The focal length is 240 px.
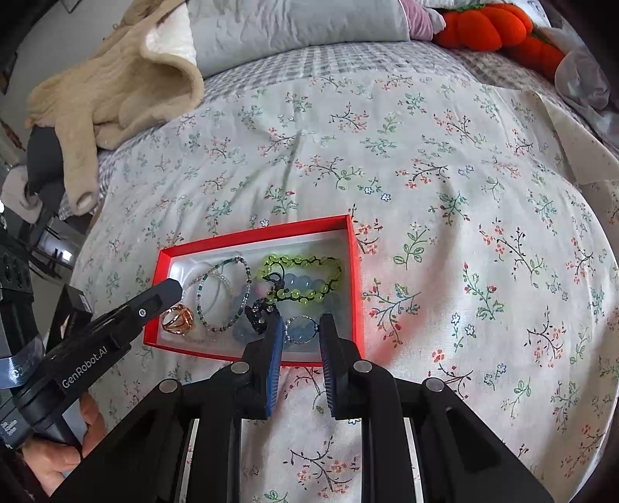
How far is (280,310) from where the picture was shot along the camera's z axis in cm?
15.7

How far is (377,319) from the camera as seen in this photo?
176mm

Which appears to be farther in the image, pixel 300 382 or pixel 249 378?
pixel 300 382

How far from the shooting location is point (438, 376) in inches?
5.63

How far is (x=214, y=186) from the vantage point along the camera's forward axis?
309mm

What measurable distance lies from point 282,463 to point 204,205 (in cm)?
29.9

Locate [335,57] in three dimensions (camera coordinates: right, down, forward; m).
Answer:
(0.068, -0.422, 0.355)

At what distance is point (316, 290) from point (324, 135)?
251mm

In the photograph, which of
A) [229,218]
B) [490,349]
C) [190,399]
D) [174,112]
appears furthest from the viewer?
[174,112]

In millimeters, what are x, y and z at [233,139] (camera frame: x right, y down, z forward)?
(-115, -204, 348)

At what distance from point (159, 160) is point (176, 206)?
19.9cm

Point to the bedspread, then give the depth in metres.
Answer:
[425,174], 0.217 metres

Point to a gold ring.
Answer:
[178, 317]

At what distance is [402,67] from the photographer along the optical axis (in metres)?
0.275

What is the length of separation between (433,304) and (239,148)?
0.349 m

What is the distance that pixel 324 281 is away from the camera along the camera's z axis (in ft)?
0.505

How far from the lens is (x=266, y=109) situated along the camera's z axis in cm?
32.4

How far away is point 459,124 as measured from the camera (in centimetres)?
24.7

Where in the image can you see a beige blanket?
(115, 89)
